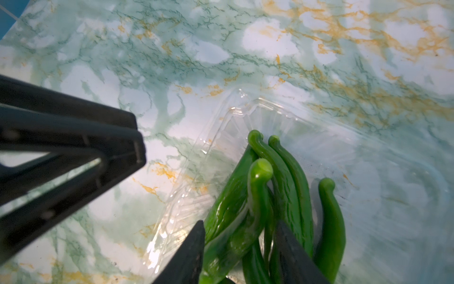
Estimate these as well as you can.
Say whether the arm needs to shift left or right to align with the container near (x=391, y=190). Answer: right
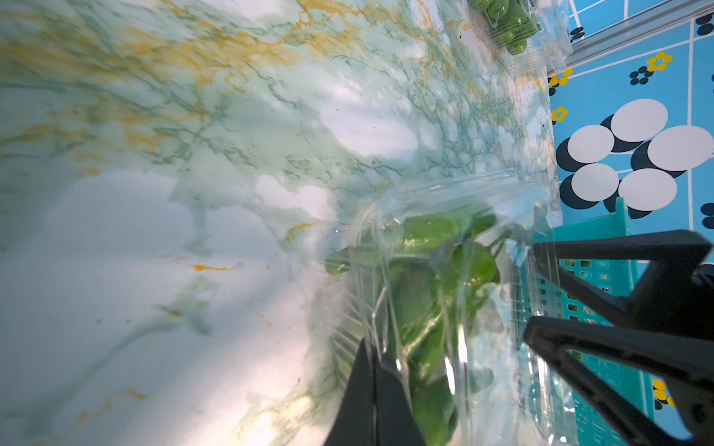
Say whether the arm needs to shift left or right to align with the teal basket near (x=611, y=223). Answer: right
